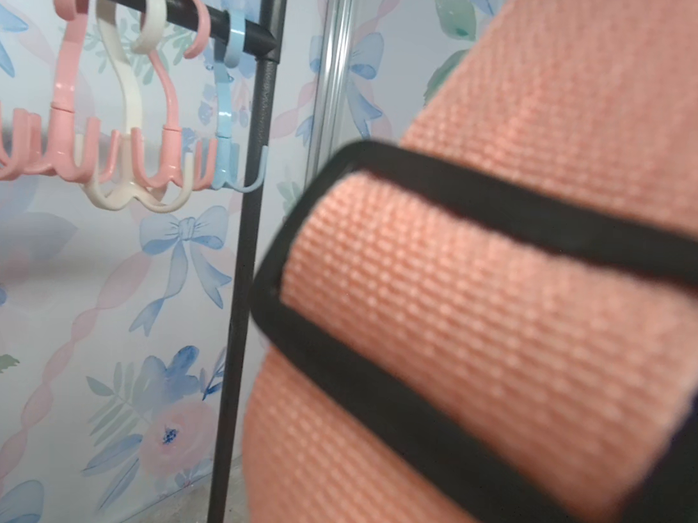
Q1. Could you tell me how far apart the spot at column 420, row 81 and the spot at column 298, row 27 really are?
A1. 19.8 cm

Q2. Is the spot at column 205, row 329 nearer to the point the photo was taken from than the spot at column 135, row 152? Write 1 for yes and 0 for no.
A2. 0

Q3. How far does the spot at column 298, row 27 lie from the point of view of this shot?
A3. 65.7 cm

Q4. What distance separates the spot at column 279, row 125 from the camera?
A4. 67.2 cm

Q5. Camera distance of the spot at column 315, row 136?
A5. 73.2 cm

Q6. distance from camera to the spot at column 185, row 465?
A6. 65.9 cm

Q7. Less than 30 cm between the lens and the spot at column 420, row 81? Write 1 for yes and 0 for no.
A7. 0

